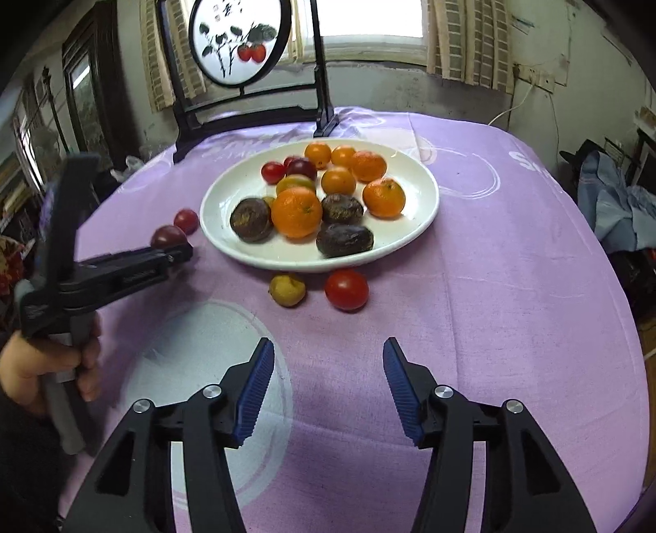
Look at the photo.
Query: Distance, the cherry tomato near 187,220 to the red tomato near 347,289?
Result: Approx. 21.4 cm.
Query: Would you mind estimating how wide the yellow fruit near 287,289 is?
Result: Approx. 2.8 cm.
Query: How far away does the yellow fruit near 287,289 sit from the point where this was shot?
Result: Approx. 18.1 cm.
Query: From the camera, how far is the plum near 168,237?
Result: Approx. 20.5 cm.
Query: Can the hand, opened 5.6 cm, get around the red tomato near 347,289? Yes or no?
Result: Yes.
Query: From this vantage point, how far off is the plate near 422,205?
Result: Approx. 23.7 cm.
